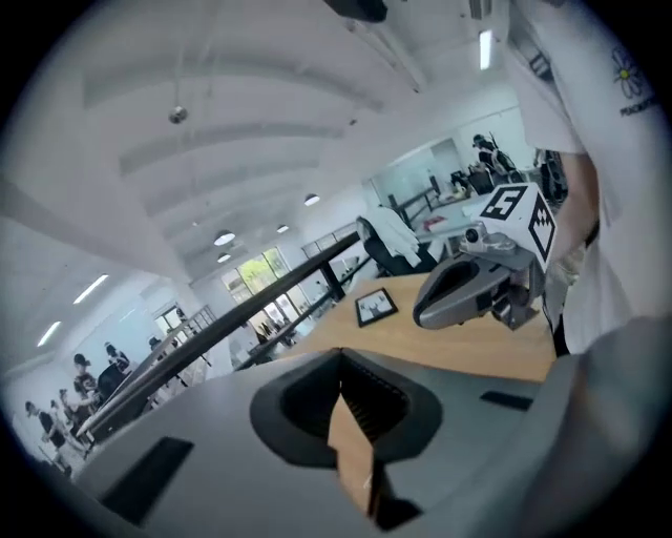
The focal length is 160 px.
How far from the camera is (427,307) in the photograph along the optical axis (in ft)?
0.552

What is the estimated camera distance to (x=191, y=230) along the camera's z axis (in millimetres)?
3705

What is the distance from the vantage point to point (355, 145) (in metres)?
4.345

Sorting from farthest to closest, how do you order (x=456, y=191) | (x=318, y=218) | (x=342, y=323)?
(x=318, y=218), (x=456, y=191), (x=342, y=323)

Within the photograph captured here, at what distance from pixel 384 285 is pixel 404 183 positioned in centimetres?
552.2

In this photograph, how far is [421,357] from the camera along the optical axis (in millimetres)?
335

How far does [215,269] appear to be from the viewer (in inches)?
201.80

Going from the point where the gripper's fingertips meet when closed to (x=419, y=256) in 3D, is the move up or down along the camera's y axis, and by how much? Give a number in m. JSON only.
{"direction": "up", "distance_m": 0.127}

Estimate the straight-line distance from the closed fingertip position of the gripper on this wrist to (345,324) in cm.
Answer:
56.4

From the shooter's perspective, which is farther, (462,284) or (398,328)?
(398,328)

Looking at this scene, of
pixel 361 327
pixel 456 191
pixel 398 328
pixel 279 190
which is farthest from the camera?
pixel 279 190

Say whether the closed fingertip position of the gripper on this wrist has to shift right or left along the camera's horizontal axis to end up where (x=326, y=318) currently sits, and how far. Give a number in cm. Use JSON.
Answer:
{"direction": "left", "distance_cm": 6.1}

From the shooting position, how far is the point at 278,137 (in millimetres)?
2919

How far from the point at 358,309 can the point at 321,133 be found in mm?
4908

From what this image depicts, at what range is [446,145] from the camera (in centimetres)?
340.4

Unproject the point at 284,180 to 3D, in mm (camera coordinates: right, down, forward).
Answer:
(-1816, -3061, 4900)

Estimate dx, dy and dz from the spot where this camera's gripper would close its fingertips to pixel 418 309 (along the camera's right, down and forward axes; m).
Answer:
(0.092, -0.003, 0.068)

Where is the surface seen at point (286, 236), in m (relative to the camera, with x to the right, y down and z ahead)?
(-2.322, -1.454, 7.004)

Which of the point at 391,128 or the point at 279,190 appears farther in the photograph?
the point at 279,190

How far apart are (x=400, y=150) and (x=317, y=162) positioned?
111.05 inches

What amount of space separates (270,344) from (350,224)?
610.5cm

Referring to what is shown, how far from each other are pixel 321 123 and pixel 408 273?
443.2cm

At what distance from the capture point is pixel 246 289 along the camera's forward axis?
19.081 feet

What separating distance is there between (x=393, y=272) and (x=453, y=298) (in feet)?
2.581

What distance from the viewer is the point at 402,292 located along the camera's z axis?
0.635 m

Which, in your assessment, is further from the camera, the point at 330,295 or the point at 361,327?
the point at 330,295

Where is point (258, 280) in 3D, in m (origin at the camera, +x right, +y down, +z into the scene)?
(-3.212, 0.481, 6.126)
